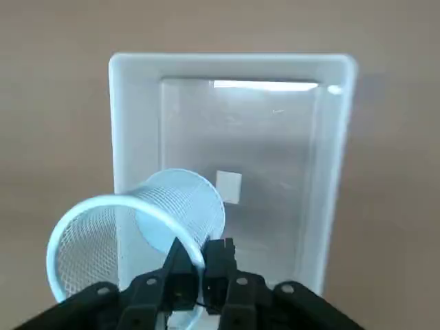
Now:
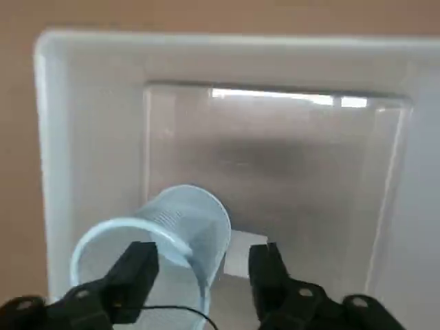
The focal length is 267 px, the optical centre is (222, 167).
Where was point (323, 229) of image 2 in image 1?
[275, 168]
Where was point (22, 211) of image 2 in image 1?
[78, 169]
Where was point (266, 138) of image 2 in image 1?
[237, 111]
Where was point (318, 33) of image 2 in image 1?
[266, 44]
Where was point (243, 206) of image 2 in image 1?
[225, 156]
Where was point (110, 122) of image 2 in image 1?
[141, 103]
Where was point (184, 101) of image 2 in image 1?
[185, 89]
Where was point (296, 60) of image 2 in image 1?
[253, 61]
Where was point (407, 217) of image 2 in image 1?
[326, 157]
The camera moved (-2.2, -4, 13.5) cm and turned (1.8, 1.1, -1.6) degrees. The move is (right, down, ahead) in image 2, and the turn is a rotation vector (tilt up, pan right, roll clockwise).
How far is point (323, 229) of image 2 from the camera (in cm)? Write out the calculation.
Same point in image 1: (275, 168)
Lens distortion: small
Without the rotation = (275, 168) rotated by (-1.8, -1.1, 1.6) degrees = (270, 178)
Parallax in x = 270 - 323 = -53 px
Pixels from centre = 270 - 222 = 48 px
Depth = (focal length * move right - pixels from centre * move ahead) / parallax = (267 * (-2.2) - 48 * 13.5) / (-53) = (-587.4 - 648) / (-53) = -1235.4 / (-53) = 23.3 cm
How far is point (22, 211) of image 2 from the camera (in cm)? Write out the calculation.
Same point in image 1: (78, 169)
Lens distortion: small
Without the rotation = (78, 169) rotated by (-1.8, -1.1, 1.6) degrees = (71, 173)
Parallax in x = 71 - 22 = 49 px
Pixels from centre = 71 - 222 = -151 px
Depth = (focal length * move right - pixels from centre * move ahead) / parallax = (267 * (-2.2) - (-151) * 13.5) / 49 = (-587.4 - (-2038.5)) / 49 = 1451.1 / 49 = 29.6 cm
